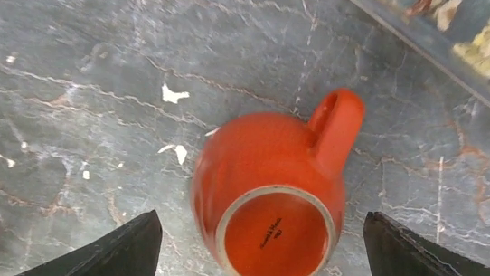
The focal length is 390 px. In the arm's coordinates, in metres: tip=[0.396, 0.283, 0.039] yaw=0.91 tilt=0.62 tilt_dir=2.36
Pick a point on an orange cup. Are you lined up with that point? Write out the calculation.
Orange cup: at (268, 183)
Where the gripper would land if lowered vertically: (261, 219)
Error right in the picture ~ 0.000 m
Error up in the picture ~ 0.021 m
Picture right, in the arm's axes = (cos(yaw), sin(yaw)) = (cos(0.91), sin(0.91)) = (0.614, 0.790)
Picture up, in the arm's axes = (-sin(yaw), cos(yaw)) = (-0.790, 0.614)
Move = error right * picture right + error up * picture up = 0.000 * (0.614, 0.790) + 0.021 * (-0.790, 0.614) = (-0.017, 0.013) m
New position = tip + move = (0.396, 0.283) + (-0.017, 0.013) = (0.379, 0.296) m
Length of the move = sqrt((-0.017)**2 + 0.013**2) = 0.021 m
Lined up (within 0.02 m)? 0.021 >= 0.02, so no
